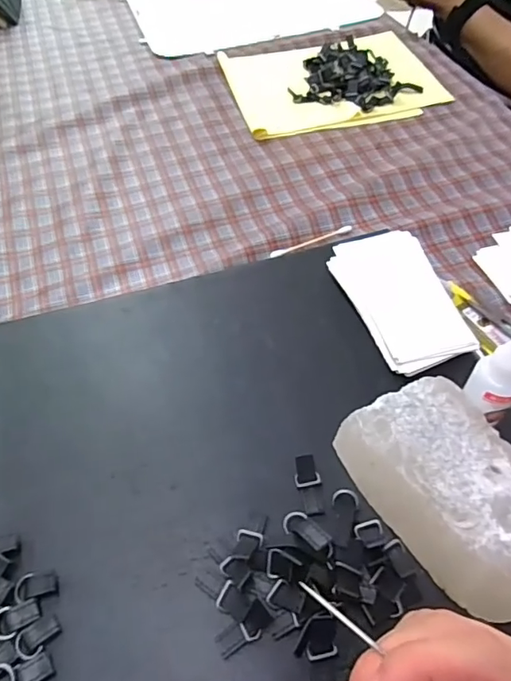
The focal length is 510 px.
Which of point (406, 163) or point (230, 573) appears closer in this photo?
point (230, 573)

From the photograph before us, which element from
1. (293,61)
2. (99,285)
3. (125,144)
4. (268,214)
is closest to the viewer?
(99,285)

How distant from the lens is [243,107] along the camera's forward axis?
517mm

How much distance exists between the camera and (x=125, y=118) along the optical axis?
20.37 inches

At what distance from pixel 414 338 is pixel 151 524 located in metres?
0.19

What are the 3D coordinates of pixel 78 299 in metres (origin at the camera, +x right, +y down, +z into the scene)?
(-0.134, -0.031, 0.381)

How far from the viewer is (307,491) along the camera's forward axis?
271mm

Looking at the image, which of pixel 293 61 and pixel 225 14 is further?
pixel 225 14

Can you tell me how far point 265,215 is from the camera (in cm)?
43.2

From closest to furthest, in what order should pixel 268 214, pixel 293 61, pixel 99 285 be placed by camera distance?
pixel 99 285 → pixel 268 214 → pixel 293 61

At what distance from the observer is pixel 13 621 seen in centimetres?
23.0

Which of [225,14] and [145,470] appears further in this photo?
[225,14]

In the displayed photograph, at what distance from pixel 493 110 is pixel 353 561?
0.47m

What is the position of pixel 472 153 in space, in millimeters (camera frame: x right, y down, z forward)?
(200, -172, 475)

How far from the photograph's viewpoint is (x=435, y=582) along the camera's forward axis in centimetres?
24.2

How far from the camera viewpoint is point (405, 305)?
0.34m

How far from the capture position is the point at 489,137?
0.49 meters

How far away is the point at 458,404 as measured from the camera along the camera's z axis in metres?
0.26

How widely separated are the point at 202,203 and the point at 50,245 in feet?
0.43

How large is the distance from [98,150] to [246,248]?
201 millimetres

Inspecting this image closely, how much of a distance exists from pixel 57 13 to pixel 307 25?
33.5cm

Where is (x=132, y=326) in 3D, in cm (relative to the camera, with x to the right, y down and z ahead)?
(-8.3, -0.9, 34.1)

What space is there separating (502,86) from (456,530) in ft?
2.41
